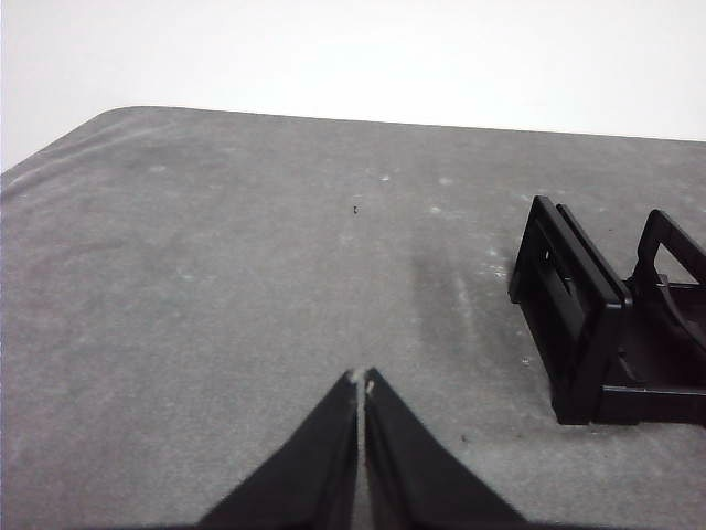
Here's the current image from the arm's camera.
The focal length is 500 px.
camera depth of the spot at (82, 404):
26cm
the spot at (126, 254) vs the spot at (273, 403) depth delta:
12cm
far object the spot at (147, 109) vs the spot at (231, 262):
the spot at (147, 109)
